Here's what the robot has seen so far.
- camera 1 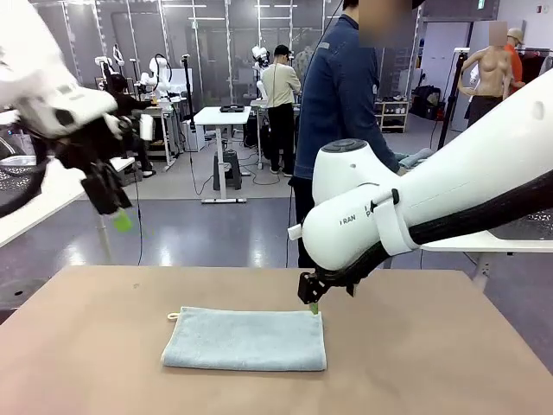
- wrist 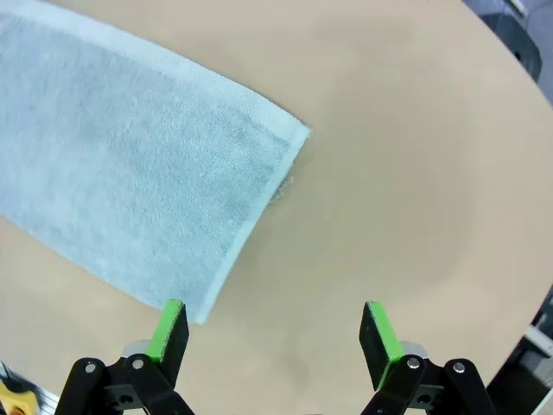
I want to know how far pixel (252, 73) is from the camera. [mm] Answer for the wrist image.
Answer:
~214mm
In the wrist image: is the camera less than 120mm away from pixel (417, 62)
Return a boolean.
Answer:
false
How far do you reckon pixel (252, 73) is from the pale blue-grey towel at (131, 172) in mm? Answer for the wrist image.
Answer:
~118mm
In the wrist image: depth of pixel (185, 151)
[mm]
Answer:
~221mm
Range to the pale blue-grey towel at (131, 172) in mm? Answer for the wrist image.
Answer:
~219mm
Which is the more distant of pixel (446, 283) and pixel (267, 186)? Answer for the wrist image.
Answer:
pixel (446, 283)
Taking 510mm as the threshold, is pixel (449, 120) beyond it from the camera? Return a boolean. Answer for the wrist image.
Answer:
false
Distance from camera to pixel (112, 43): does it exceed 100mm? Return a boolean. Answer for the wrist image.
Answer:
true
